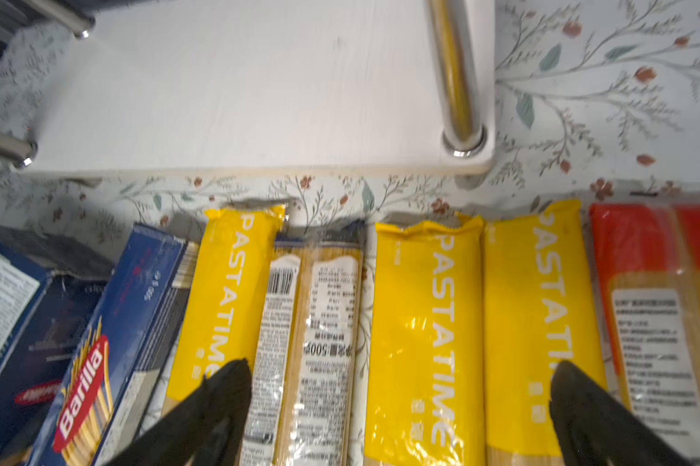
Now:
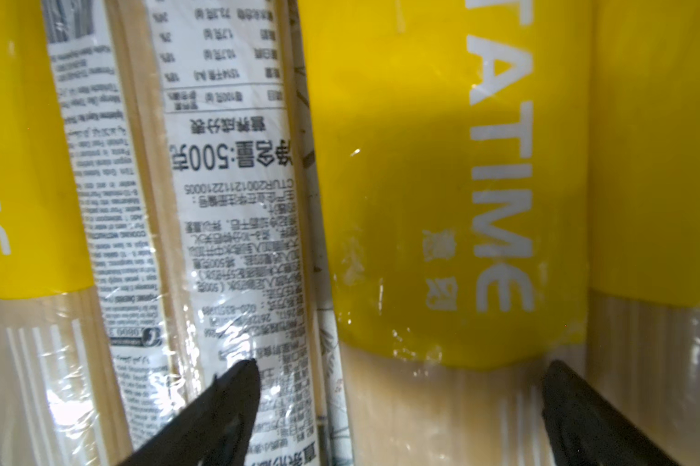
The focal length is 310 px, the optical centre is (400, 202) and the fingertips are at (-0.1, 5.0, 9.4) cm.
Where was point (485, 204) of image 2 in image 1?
[437, 391]
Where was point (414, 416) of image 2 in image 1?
out of view
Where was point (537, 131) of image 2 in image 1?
[456, 363]
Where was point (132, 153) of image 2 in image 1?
[288, 343]
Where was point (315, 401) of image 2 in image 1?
out of view
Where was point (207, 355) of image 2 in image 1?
[293, 453]
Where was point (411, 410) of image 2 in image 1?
out of view
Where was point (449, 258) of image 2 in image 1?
[421, 413]
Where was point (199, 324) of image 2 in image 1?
[294, 433]
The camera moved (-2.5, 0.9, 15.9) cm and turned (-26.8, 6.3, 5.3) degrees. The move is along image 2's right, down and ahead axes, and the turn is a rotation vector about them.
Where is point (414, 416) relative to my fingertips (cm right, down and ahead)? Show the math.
In image 1: out of view, so can't triangulate
Estimated depth ≈ 10.2 cm
Right of the camera ≈ 0.5 cm
Down from the camera ≈ 6.6 cm
Offset = (right, down, depth) − fingertips = (0.5, 6.6, 10.2) − (-0.1, 5.0, 9.4) = (0.6, 1.6, 0.8) cm
Between the fingers? maybe
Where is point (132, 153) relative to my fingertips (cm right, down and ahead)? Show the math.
In image 1: (288, 343)
Lens distortion: small
With the camera's turn undone = (288, 343) rotated by (26.8, -6.3, -5.3) degrees = (267, 202)
Parallax in x = 267 − 132 = 135 px
Pixels from centre = 267 − 400 = -133 px
Depth = (focal length × move right − pixels from centre × move ahead) ÷ parallax = (310 × (-2.5) − (-133) × 15.9) ÷ 135 = (-775 − (-2114.7)) ÷ 135 = 1339.7 ÷ 135 = 9.9 cm
Right of the camera = (x − centre x) × depth ÷ focal length = (132 − 400) × 9.9 ÷ 310 = -8.6 cm
Down from the camera = (y − centre y) × depth ÷ focal length = (153 − 202) × 9.9 ÷ 310 = -1.6 cm
Offset = (right, down, depth) − fingertips = (-8.6, -1.6, 9.9) − (-0.1, 5.0, 9.4) = (-8.5, -6.6, 0.5) cm
Between the fingers? no
